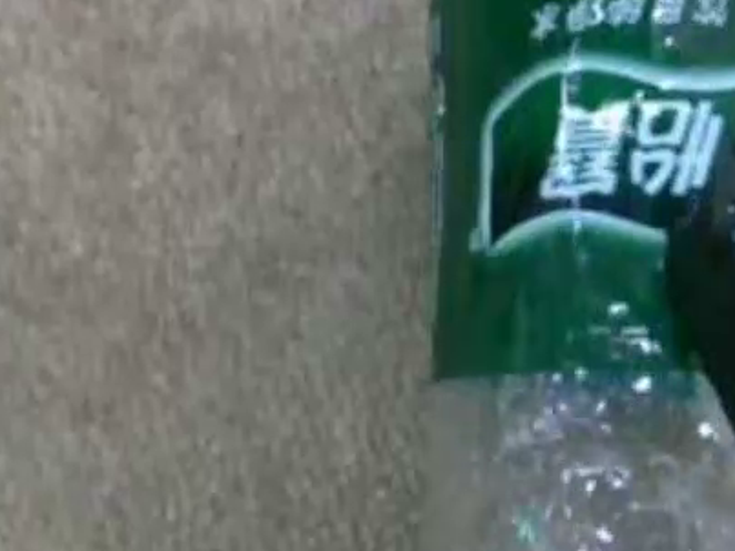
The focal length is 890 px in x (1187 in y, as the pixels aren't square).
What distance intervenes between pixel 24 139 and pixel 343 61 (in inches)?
2.69

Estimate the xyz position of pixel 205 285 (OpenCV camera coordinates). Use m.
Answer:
(-0.033, 0.002, 0.176)

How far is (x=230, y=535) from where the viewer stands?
169 mm

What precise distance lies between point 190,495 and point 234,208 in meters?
0.044

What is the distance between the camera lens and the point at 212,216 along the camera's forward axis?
0.585 ft

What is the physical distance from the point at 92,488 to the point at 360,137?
7.5 cm

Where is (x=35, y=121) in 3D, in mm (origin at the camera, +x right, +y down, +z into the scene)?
(-70, -25, 180)

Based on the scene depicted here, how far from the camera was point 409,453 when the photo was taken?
17.3 cm

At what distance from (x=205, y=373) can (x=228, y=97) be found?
0.043 meters

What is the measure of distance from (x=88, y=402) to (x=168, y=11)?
0.064 metres

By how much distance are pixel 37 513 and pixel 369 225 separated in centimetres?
7.9

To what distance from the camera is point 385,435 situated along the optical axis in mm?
173

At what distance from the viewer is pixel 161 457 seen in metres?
0.171

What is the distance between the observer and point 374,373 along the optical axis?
0.175 metres

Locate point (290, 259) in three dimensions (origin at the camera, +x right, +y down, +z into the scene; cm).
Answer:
(-1.6, -0.2, 17.8)

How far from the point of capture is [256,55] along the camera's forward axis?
0.184 metres

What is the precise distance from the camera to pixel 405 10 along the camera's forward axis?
18.7 centimetres

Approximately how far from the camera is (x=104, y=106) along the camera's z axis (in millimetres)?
181
